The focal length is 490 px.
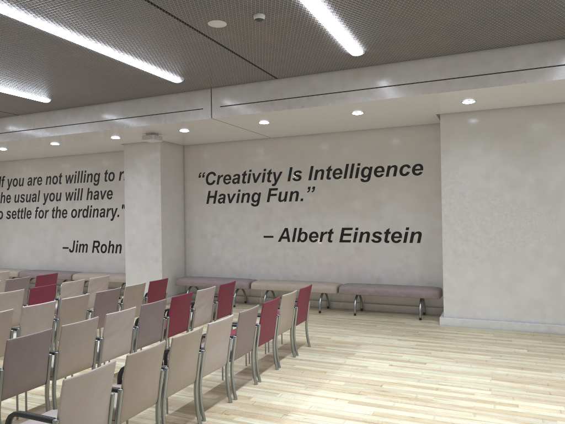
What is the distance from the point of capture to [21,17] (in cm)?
508

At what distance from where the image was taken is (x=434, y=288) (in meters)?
8.60

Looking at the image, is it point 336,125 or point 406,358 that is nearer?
point 406,358

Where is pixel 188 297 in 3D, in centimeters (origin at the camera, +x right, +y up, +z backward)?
(-121, -110, -628)

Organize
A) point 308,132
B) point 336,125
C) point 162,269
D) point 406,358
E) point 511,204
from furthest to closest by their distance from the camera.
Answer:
point 162,269 → point 308,132 → point 336,125 → point 511,204 → point 406,358

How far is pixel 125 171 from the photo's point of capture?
427 inches

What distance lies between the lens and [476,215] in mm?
7920

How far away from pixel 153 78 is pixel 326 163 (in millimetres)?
3848

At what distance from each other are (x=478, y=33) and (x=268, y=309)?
4106 mm

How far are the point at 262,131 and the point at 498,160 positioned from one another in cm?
423

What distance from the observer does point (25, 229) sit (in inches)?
526

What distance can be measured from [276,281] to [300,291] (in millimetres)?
3312

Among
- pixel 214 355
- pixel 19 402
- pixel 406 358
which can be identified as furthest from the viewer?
pixel 406 358

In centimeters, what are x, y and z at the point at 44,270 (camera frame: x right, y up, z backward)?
(-612, -149, -1261)

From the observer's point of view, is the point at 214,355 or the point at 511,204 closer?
the point at 214,355

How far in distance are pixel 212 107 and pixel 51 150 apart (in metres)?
5.59

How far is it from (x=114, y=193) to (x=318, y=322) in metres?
6.43

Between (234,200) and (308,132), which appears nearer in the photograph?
(308,132)

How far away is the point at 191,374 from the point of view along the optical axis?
4296mm

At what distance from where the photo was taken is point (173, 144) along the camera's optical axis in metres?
10.9

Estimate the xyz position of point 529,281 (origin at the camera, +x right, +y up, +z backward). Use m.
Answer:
(3.85, -1.08, -7.62)

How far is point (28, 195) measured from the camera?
13.3 metres

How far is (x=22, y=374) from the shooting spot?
414 centimetres
